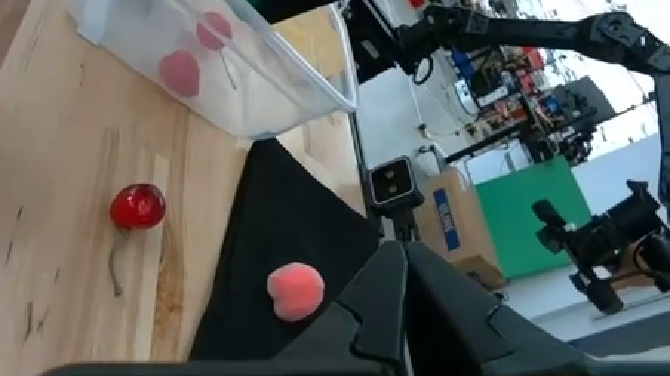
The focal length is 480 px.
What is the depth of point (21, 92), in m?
0.21
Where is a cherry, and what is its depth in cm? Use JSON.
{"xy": [138, 206], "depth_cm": 21.4}
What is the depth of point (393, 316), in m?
0.07
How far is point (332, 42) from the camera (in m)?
0.36
